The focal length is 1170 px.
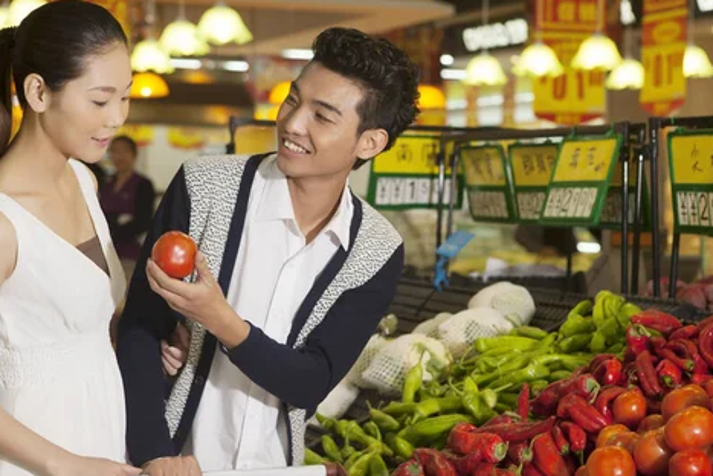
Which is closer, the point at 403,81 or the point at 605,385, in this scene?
the point at 403,81

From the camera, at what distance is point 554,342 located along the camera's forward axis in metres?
3.96

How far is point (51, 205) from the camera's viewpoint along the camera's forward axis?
2.15 metres

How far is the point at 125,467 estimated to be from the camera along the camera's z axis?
1974mm

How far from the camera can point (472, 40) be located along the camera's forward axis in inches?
654

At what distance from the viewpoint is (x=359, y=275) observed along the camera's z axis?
7.92 feet

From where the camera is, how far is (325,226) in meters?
2.42

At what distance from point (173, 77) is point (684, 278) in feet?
24.8

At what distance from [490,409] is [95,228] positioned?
5.33 ft

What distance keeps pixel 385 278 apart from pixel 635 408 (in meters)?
0.91

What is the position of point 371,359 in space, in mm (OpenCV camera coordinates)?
(55, 439, 4207)

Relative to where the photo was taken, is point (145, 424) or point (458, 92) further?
point (458, 92)

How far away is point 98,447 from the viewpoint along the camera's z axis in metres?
2.21

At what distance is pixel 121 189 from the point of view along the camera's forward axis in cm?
982

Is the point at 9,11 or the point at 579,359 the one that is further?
the point at 9,11

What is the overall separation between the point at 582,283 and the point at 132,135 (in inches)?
436

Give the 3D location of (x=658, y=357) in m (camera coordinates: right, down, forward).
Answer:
(0.84, 0.33, 3.23)

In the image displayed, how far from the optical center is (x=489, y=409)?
11.6 ft

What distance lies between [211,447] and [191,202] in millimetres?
516

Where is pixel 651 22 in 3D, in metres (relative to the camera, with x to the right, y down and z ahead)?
(2.60, -1.91, 10.35)

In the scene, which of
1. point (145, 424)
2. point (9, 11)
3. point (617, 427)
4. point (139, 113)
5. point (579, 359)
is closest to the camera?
point (145, 424)

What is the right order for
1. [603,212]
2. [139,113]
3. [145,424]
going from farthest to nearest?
[139,113]
[603,212]
[145,424]

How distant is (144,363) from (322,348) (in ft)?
1.17
